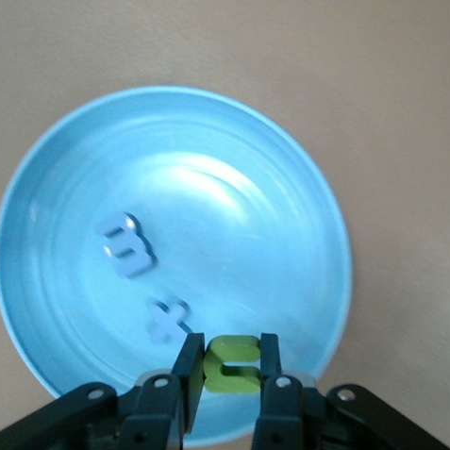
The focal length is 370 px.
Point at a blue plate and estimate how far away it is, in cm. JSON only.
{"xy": [63, 170], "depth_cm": 20.6}
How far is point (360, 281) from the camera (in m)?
0.214
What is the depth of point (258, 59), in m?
0.207
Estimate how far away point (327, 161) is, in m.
0.209
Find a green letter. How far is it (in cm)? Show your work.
Pixel: (234, 349)
Endpoints: (232, 335), (232, 393)
Size in the image = 393 - 335 = 58 px
Physical size ≈ 2.4 cm
Depth = focal length * physical size / size in the image = 370 * 2.4 / 58 = 15.3 cm
